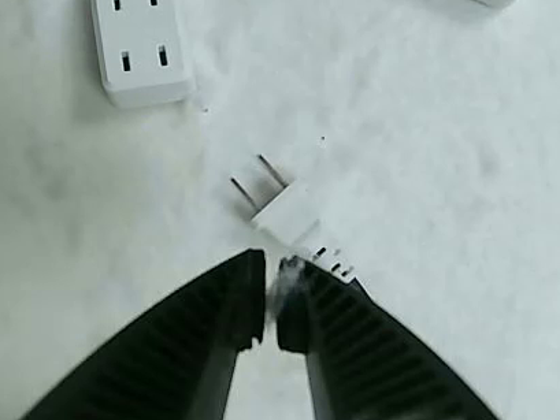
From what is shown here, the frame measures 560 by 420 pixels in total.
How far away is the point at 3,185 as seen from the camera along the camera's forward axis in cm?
21.2

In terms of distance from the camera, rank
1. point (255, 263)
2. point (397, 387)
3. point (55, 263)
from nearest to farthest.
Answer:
1. point (397, 387)
2. point (255, 263)
3. point (55, 263)

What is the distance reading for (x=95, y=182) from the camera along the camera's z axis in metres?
0.214

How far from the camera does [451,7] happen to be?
9.09 inches

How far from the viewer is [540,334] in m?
0.222

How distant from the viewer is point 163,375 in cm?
9.6

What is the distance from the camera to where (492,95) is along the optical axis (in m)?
0.229

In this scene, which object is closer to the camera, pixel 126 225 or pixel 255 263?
pixel 255 263

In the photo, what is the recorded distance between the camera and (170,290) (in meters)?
0.213

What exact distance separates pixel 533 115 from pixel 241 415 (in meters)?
0.150

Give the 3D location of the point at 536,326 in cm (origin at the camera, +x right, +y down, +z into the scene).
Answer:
(9.0, 4.1, 22.2)

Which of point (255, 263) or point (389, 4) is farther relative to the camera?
point (389, 4)

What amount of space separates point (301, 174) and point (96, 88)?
0.078 meters

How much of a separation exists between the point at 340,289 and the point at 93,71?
0.450ft

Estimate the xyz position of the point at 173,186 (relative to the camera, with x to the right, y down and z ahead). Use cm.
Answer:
(-3.7, -0.8, 21.6)

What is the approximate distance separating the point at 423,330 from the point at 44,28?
170 millimetres

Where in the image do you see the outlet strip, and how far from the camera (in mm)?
(137,30), 202 mm

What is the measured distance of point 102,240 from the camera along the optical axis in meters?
0.213
